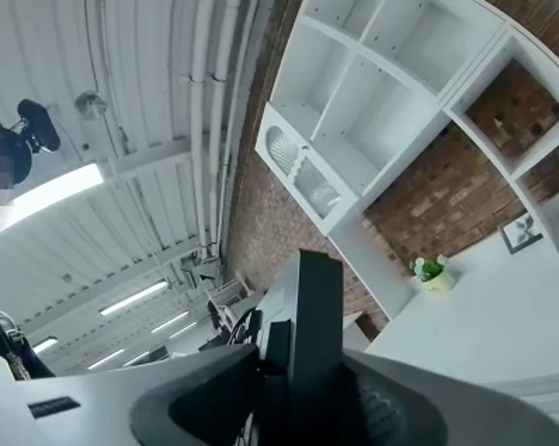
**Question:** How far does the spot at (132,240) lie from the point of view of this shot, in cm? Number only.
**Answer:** 281.3

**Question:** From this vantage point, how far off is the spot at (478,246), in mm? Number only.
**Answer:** 636

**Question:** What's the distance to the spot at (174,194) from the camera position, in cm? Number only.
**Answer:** 266.1

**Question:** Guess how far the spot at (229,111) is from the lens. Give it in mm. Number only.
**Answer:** 1797

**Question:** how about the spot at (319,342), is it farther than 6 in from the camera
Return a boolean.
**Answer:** false

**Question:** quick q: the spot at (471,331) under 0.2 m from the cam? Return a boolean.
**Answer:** false

